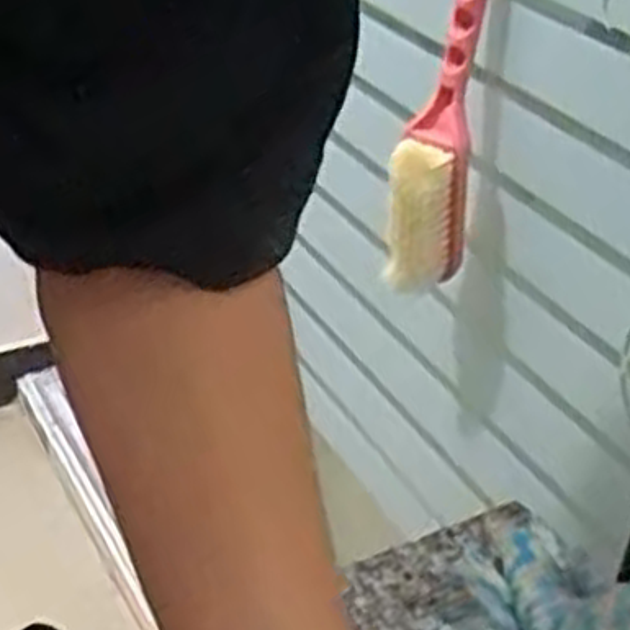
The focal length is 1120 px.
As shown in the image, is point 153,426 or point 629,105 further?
point 629,105

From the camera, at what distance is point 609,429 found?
49.0 cm

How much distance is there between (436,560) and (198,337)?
7.57 inches

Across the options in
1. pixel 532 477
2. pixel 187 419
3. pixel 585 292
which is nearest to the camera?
pixel 187 419

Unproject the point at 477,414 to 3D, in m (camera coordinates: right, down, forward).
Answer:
(0.085, 0.052, 0.586)

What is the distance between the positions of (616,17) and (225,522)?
9.96 inches

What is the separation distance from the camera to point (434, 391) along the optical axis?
0.616m

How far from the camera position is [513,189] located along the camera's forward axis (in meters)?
0.514

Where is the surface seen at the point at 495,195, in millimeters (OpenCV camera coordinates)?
(85, -56, 528)

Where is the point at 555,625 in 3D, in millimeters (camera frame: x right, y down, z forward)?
(84, 108, 389)

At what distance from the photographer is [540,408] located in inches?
21.03

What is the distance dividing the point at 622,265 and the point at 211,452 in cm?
22.4

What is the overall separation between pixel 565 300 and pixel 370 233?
0.161 m

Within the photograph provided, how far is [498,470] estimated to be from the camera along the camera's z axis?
1.908ft

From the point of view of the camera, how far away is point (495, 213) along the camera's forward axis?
0.531 m

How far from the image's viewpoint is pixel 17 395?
180.0cm

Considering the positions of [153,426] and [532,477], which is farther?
[532,477]

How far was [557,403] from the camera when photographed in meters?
0.522

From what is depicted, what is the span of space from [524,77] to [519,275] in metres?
0.094

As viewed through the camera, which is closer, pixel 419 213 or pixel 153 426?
pixel 153 426

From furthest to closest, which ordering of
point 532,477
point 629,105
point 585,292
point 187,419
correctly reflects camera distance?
point 532,477 → point 585,292 → point 629,105 → point 187,419

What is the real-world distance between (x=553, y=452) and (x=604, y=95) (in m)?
0.178

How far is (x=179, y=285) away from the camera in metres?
0.317
